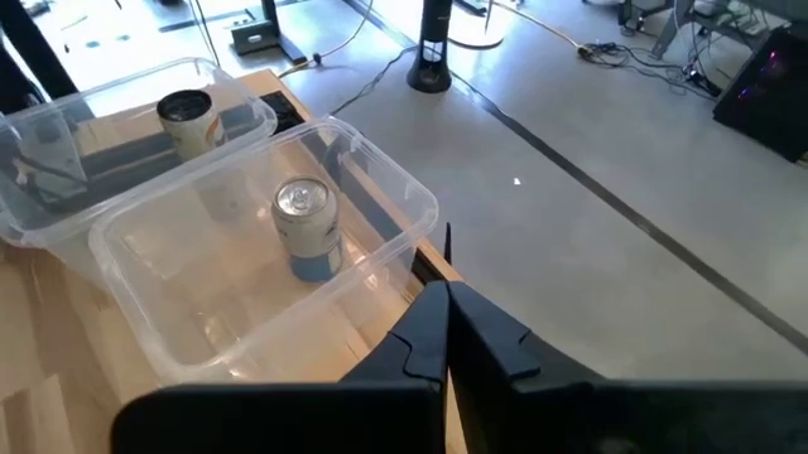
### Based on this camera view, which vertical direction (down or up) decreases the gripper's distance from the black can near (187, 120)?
up

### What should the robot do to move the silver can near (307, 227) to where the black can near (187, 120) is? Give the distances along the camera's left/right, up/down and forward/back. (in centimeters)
13.1 to the left, then 11.2 up, then 2.0 forward

